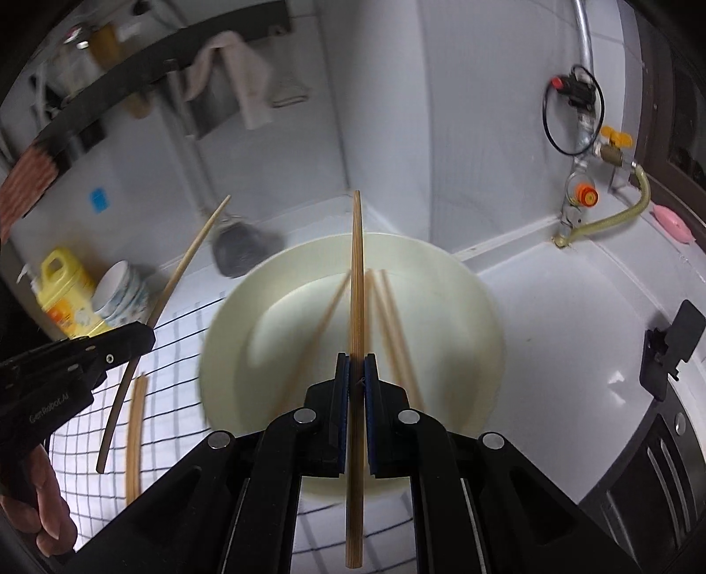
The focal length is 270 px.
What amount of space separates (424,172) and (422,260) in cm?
10.3

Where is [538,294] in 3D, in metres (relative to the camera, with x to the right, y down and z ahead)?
(0.262, -0.009, 0.323)

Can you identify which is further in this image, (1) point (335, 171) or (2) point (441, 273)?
(1) point (335, 171)

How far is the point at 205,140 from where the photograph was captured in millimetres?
333

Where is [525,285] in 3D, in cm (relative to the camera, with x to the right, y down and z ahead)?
(24.9, -2.3, 33.9)

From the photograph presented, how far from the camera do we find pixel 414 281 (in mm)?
330

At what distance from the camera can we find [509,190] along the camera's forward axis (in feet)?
0.986

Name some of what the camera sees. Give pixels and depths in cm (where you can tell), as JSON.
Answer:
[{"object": "yellow bottle", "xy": [61, 291]}, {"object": "checked cloth", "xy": [176, 353], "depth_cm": 33.9}, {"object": "black phone stand", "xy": [670, 348]}]

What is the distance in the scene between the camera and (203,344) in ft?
0.796

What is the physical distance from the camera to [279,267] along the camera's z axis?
1.081ft

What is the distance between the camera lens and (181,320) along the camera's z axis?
367mm

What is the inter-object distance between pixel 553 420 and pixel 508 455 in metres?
0.248

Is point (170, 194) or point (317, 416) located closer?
point (317, 416)

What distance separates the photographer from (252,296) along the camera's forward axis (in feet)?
1.029

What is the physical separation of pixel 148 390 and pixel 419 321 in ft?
1.282

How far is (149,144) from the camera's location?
290mm

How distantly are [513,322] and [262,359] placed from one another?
0.309m

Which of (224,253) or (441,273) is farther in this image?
(224,253)
